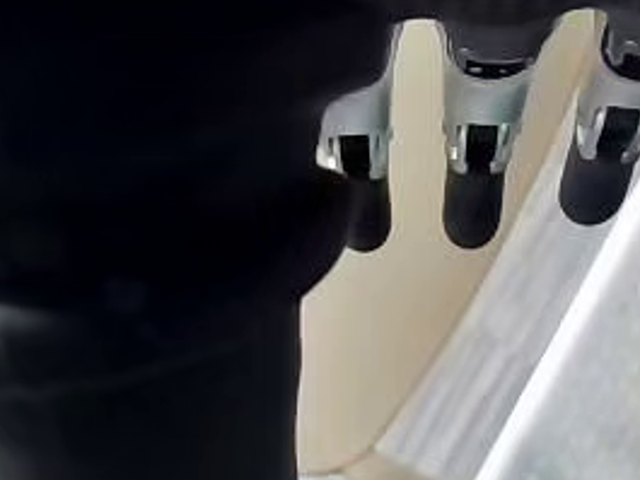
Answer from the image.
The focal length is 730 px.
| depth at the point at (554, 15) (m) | 0.073 |
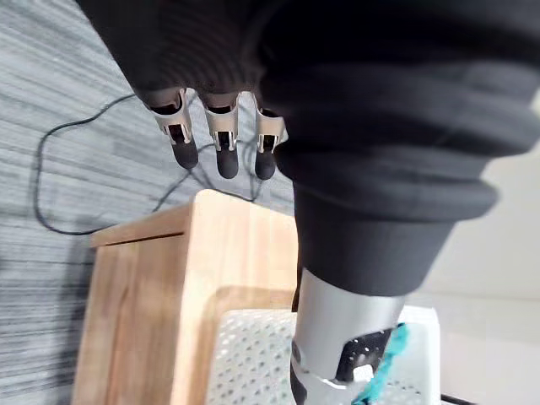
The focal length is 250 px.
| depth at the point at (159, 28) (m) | 0.062 |
